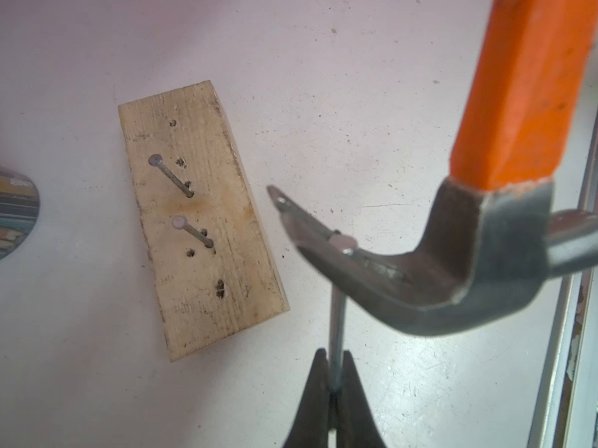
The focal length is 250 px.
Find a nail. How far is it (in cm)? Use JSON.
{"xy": [156, 160], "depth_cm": 15.3}
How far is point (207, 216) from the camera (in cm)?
19.0
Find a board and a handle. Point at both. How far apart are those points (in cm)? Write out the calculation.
Board: at (221, 293), depth ≈ 17.6 cm
Handle: at (540, 33), depth ≈ 4.7 cm
Difference in the image plane ≈ 14.0 cm
Depth difference = 17.6 − 4.7 = 12.9 cm
Distance = √(difference in the image plane² + depth difference²) = √(14.0² + 12.9²) = 19.0 cm
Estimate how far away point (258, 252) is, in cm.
18.5
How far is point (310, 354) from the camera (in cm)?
20.3
